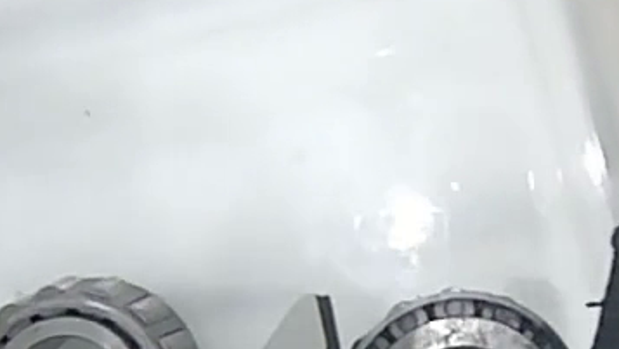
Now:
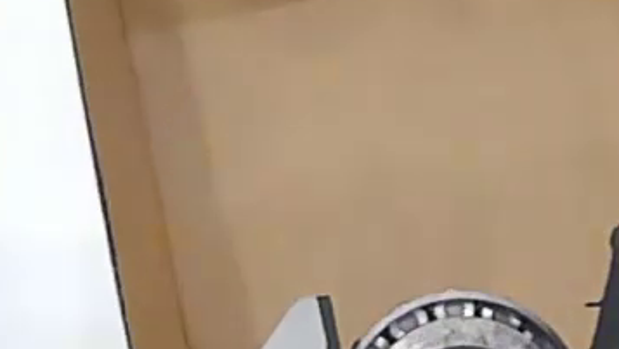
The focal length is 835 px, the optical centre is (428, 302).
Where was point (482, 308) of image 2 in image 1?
moved
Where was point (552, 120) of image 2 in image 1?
out of view
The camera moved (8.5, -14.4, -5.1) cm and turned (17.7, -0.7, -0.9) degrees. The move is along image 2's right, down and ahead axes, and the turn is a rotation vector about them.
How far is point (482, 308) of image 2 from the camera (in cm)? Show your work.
Same point in image 1: it moved, so can't triangulate
Estimated depth ≈ 12.0 cm
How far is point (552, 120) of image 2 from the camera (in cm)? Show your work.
Same point in image 1: out of view, so can't triangulate
Estimated depth ≈ 27.3 cm
